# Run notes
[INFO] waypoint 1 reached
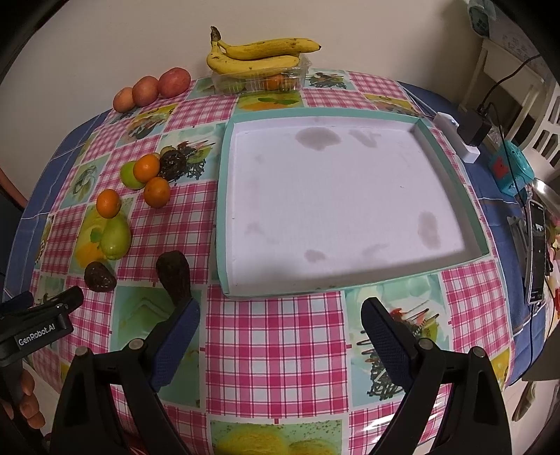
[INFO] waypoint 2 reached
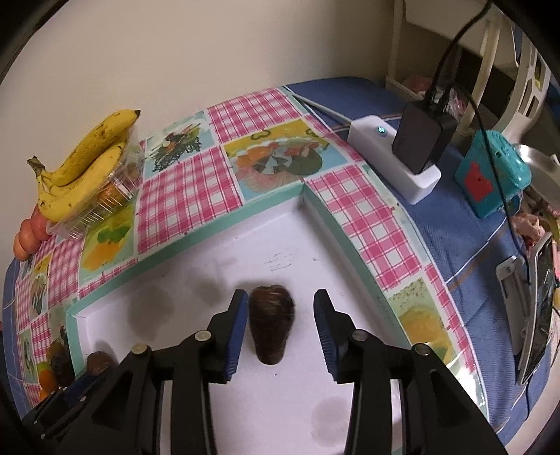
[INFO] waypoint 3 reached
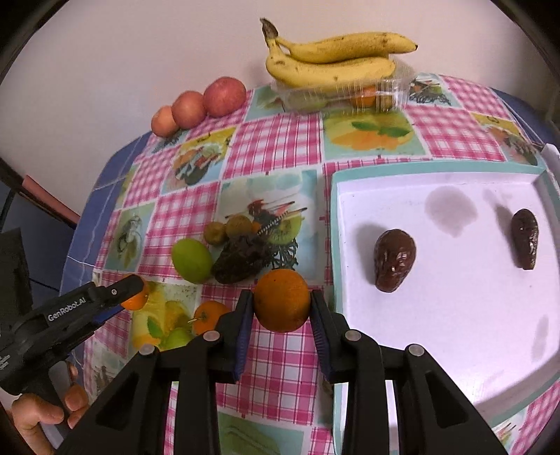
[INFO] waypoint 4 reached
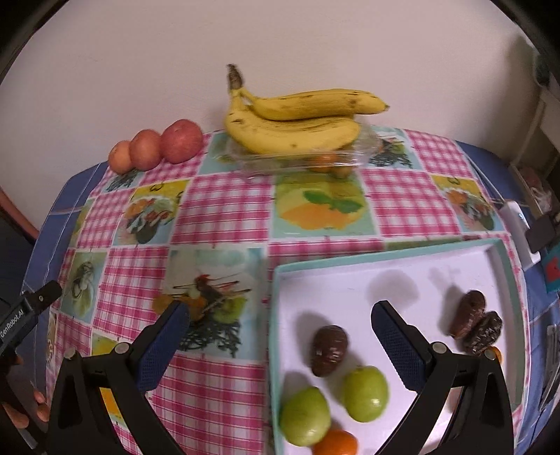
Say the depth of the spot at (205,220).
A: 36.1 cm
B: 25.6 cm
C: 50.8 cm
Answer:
B
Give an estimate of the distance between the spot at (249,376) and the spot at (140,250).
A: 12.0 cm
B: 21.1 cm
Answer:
B
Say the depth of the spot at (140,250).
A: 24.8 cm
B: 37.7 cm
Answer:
A
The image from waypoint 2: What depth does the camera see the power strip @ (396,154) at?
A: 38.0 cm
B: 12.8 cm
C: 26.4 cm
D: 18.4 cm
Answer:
D
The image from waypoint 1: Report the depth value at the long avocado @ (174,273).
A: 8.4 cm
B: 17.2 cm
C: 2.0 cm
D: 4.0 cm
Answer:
B
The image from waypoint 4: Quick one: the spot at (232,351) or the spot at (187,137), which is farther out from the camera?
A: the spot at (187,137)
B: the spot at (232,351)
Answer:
A
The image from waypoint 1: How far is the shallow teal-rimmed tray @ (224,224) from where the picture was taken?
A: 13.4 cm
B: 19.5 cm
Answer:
B
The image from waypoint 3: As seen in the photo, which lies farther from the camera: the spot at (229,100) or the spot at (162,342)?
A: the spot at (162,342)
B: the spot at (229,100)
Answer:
B
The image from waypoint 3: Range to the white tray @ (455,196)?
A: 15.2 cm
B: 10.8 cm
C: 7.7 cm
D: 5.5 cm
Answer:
A
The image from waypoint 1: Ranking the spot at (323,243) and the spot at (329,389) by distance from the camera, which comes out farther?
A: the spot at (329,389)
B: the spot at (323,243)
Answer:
B
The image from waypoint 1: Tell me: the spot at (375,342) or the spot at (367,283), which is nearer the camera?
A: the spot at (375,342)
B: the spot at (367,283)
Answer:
A
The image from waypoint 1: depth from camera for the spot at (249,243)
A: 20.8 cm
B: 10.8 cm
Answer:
A
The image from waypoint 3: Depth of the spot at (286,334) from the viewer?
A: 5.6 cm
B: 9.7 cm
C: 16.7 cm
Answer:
C
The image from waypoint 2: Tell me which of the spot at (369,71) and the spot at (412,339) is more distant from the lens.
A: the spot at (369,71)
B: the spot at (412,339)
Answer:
A
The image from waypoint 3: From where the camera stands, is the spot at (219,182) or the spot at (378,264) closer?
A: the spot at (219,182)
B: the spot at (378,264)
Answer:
B
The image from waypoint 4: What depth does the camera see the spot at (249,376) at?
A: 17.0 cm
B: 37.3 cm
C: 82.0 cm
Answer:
A
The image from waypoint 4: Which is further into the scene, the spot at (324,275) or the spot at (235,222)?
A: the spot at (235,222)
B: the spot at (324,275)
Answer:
A
